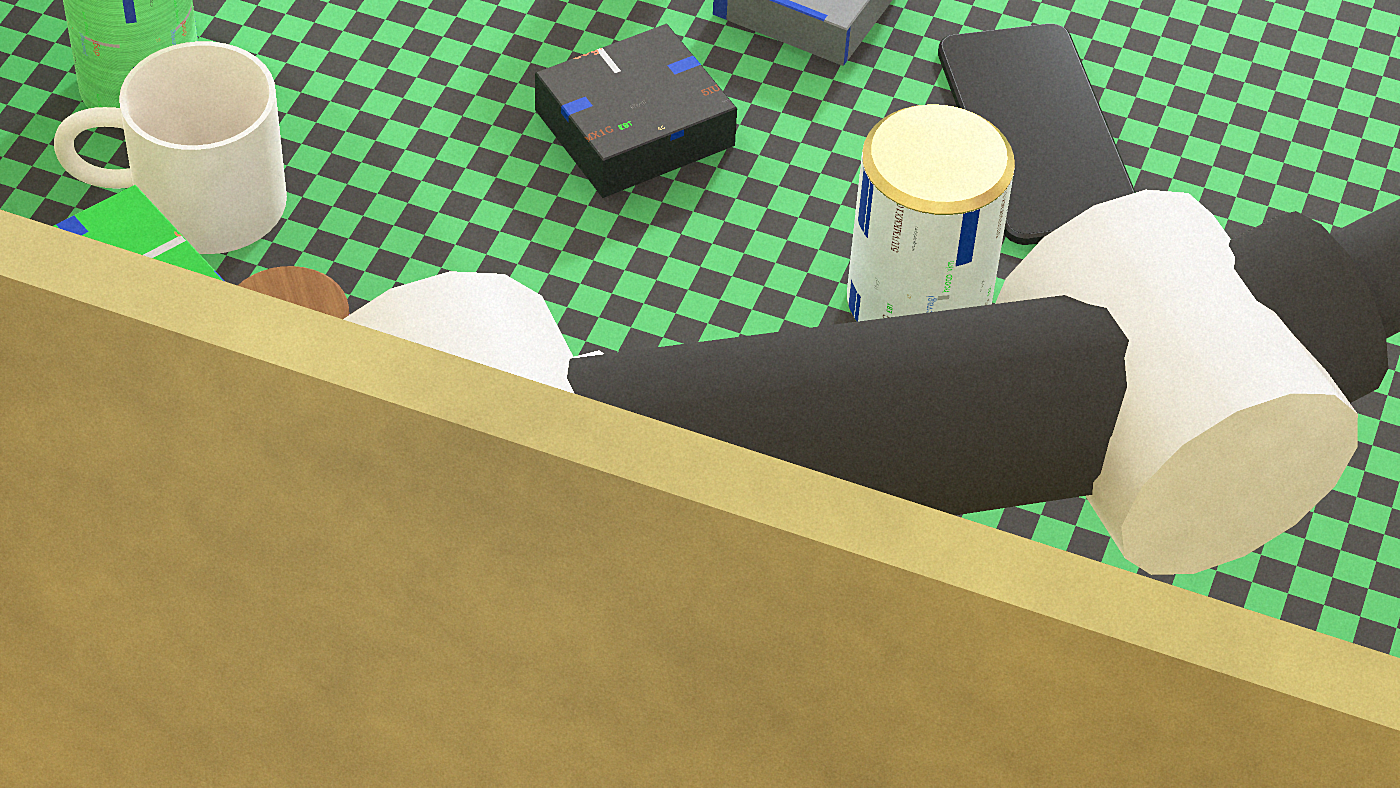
Query: How far apart are the phone at (1038, 122) and the mug at (195, 110) in real space, point to point? Tell me briefly.
Result: Roughly 0.45 metres in a straight line.
Query: Checking: how far is the can at (928, 213) from my camera right now? Answer in a sentence.
Result: The can at (928, 213) sits about 1.39 metres away.
Query: Has the surface at (965, 185) got more than 2.1 metres of space between it and the camera?
Result: no
Query: Find the depth of the mug at (195, 110). Tell me briefly.
Result: Roughly 1.52 metres.
Query: Estimate how far from the lens the box at (635, 110) is. Answer in a sentence.
Result: I'd say 1.53 metres.
Query: I'm trying to figure out how much farther back the surface at (288, 47) is than the surface at (29, 656). Any idea? Tell me briefly.
Result: Just about 0.71 metres.
Query: The surface at (288, 47) and the surface at (965, 185): distance? Tell me briefly.
Result: Just about 0.42 metres.
